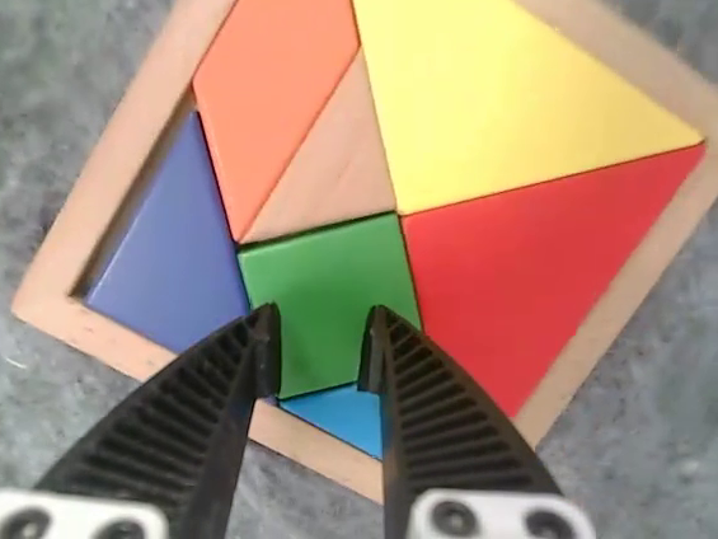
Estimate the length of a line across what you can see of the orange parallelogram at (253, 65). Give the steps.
True size ≈ 2.6 cm
Edges: (213, 42), (324, 107)
Size in the image = √((324 − 213)² + (107 − 42)²) = 129 px
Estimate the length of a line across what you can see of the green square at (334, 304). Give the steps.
True size ≈ 3.6 cm
Edges: (316, 230), (354, 382)
Size in the image = √((354 − 316)² + (382 − 230)²) = 157 px
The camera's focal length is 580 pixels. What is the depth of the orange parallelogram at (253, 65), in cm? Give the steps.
Distance = focal length × true size ÷ size in the image = 580 × 2.6 ÷ 129 = 11.7 cm
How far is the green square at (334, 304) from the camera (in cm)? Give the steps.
Distance = focal length × true size ÷ size in the image = 580 × 3.6 ÷ 157 = 13.3 cm
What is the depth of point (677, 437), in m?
0.15
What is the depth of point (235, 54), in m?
0.12
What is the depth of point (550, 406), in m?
0.14
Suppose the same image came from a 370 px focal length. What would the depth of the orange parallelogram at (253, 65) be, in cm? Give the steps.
Distance = focal length × true size ÷ size in the image = 370 × 2.6 ÷ 129 = 7.5 cm
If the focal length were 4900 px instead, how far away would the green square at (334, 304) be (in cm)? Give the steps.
Distance = focal length × true size ÷ size in the image = 4900 × 3.6 ÷ 157 = 112.4 cm
